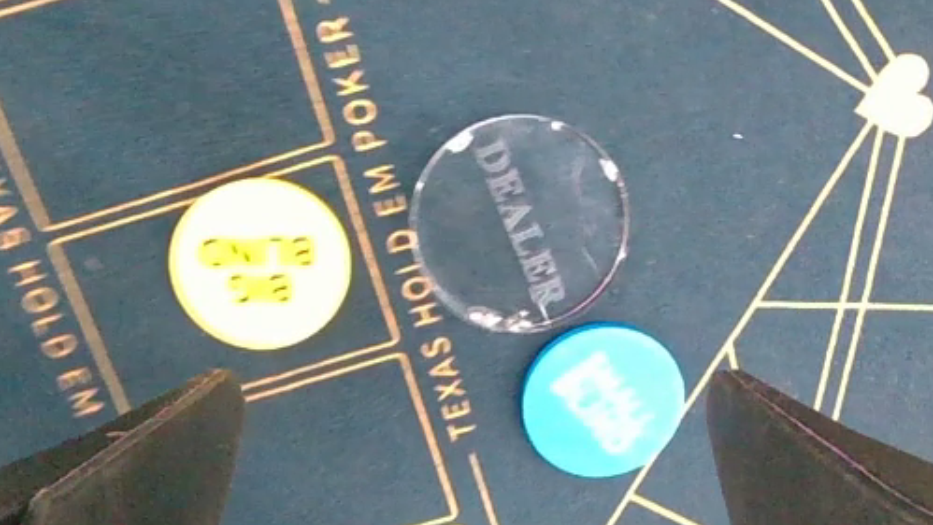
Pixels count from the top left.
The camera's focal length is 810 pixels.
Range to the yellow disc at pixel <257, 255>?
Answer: I'd estimate 9.1 inches.
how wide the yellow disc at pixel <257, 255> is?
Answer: Something like 2.1 inches.
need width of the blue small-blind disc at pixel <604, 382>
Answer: Around 2.0 inches across.
